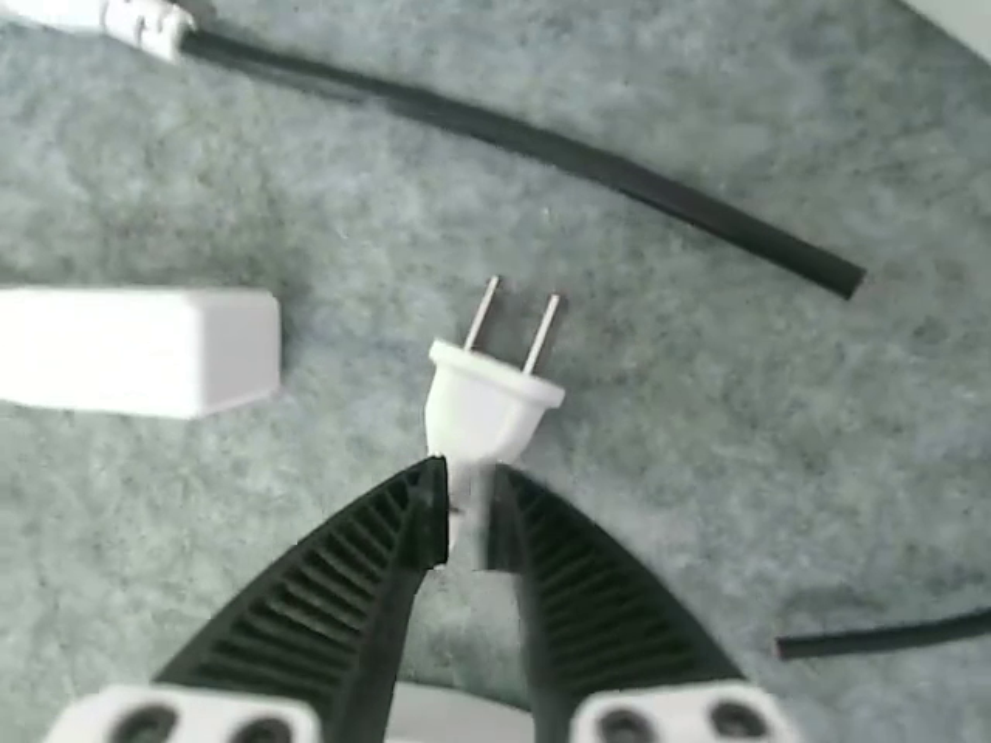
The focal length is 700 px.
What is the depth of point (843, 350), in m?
0.125
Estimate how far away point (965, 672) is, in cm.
12.8
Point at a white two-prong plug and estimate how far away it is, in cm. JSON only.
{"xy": [493, 400], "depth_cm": 12.3}
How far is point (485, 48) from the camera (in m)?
0.129
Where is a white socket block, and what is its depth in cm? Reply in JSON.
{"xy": [141, 350], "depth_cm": 11.5}
